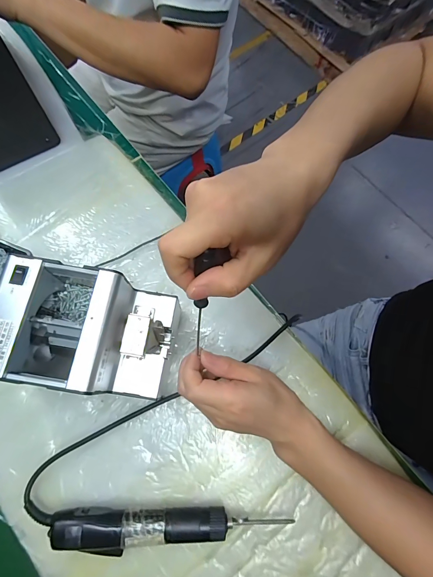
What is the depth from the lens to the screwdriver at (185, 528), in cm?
35.7
